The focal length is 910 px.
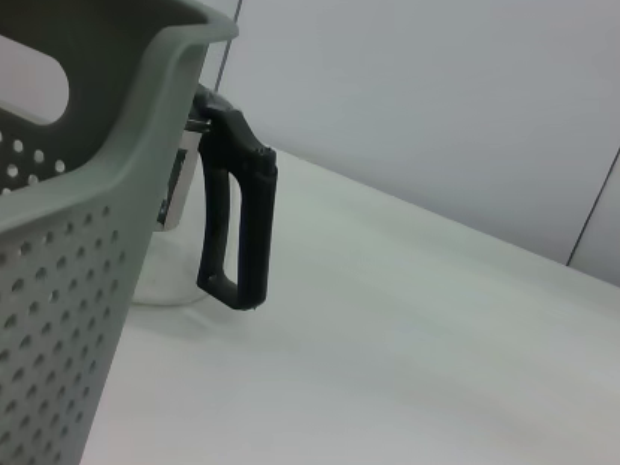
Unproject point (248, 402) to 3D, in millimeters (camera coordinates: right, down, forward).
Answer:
(-31, 87, 461)

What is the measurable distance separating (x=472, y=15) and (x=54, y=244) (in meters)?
0.67

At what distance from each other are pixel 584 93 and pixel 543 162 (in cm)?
7.1

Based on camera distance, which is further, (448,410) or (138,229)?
(448,410)

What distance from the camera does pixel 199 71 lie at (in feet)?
0.91

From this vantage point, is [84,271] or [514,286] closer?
[84,271]

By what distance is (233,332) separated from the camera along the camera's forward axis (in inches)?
20.68

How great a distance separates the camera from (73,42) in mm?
328

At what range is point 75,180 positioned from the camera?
0.735 ft

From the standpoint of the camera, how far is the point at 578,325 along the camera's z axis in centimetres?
71.7

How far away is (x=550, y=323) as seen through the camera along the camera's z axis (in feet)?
2.30

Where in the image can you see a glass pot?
[235,225]

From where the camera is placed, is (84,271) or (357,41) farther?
(357,41)

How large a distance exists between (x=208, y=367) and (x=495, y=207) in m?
0.47

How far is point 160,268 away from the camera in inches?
22.19

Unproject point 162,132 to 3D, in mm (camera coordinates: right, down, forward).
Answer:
(-42, -29, 258)

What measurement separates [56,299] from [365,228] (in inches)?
21.22

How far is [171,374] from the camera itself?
0.46m
